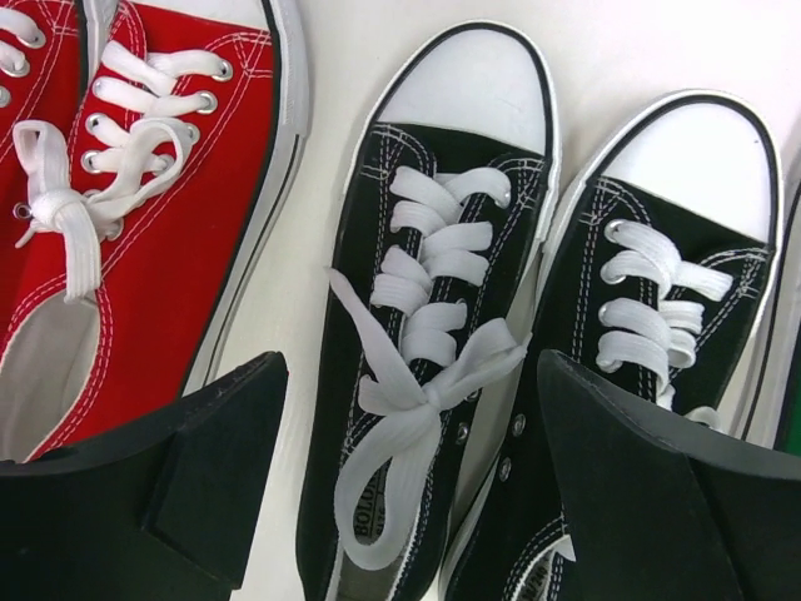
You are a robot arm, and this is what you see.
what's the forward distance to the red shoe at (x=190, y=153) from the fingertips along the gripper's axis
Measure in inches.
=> 3 in
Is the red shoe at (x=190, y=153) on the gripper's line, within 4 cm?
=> No
